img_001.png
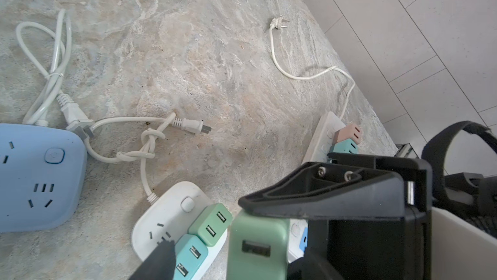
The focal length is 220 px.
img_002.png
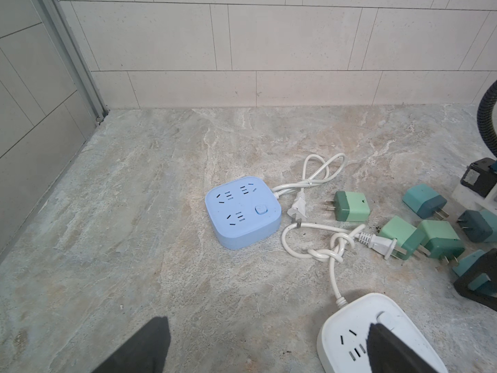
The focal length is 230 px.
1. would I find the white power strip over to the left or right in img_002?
right
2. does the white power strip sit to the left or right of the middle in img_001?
left
